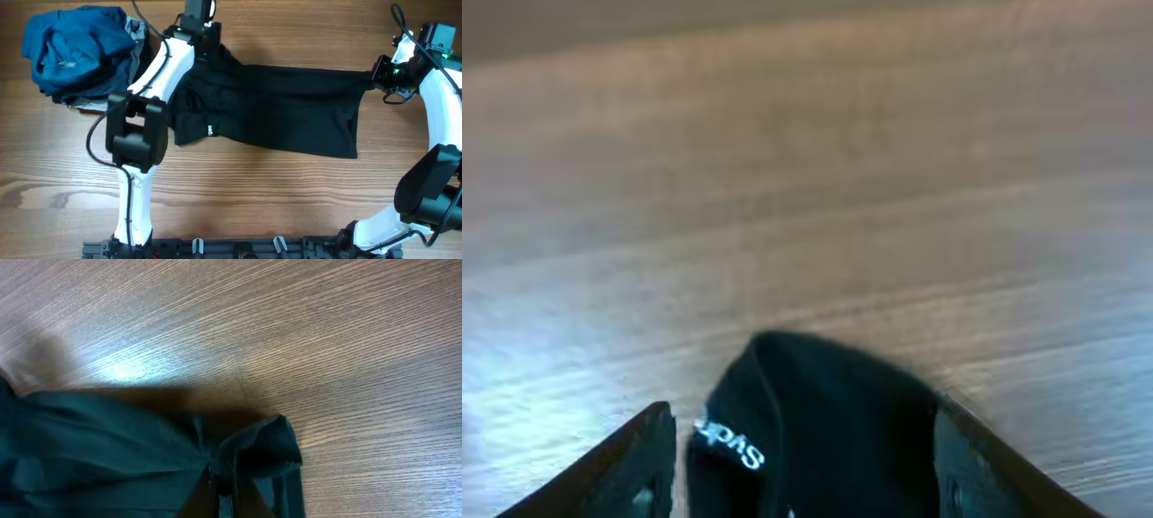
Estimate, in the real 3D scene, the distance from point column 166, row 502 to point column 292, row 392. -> About 17.8 cm
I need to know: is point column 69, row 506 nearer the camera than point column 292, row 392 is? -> No
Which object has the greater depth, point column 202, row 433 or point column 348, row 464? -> Point column 202, row 433
